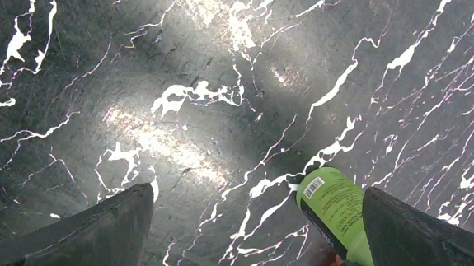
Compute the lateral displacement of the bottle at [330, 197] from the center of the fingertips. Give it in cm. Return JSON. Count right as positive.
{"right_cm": 5.6}
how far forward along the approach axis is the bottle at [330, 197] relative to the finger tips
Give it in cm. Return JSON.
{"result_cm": 6.9}
